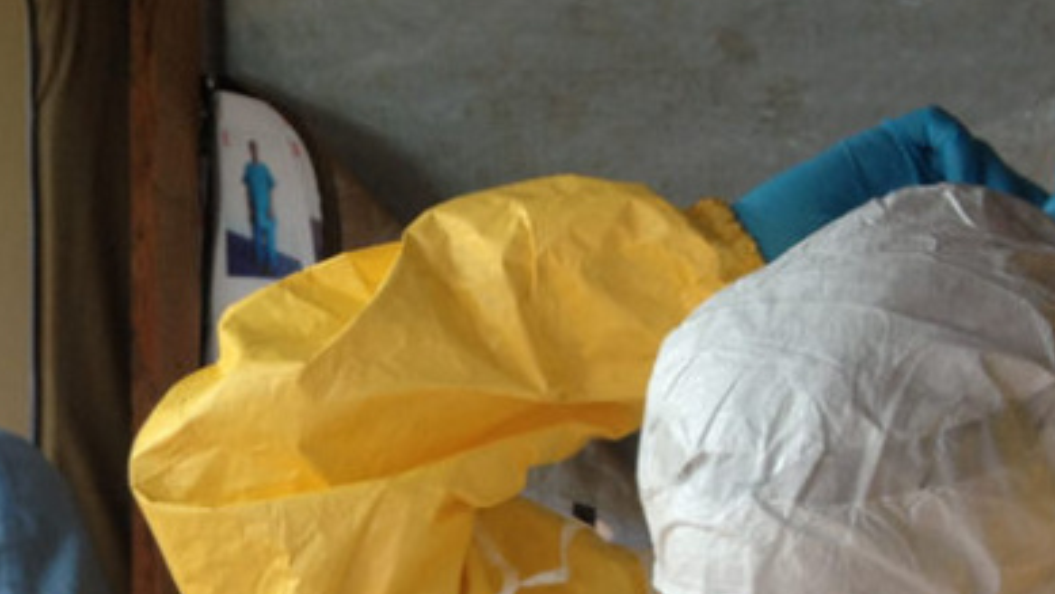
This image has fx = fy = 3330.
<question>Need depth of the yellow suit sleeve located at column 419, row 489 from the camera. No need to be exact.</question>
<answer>139 centimetres or so.</answer>
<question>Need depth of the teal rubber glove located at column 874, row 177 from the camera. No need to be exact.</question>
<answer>136 centimetres or so.</answer>
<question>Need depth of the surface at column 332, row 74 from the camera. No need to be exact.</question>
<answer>240 centimetres or so.</answer>
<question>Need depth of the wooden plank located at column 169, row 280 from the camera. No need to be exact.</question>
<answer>247 centimetres or so.</answer>
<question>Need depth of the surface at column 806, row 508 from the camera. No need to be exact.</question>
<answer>122 centimetres or so.</answer>
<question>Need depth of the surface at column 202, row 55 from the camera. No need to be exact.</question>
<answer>246 centimetres or so.</answer>
